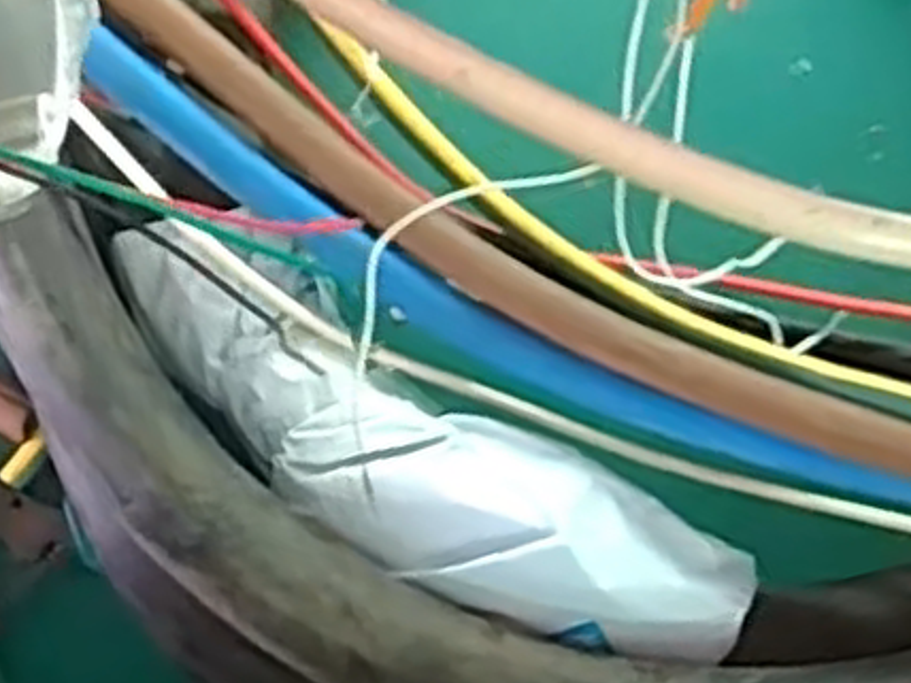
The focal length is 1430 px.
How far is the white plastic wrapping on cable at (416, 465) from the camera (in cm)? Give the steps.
Edge pixels: (111, 260), (737, 637)
Actual size ≈ 22.8 cm
Size in pixels = sqrt((737 - 111)^2 + (637 - 260)^2) = 731 px
Distance from the camera = focal length * actual size / size in pixels = 1430 * 22.8 / 731 = 44.6 cm
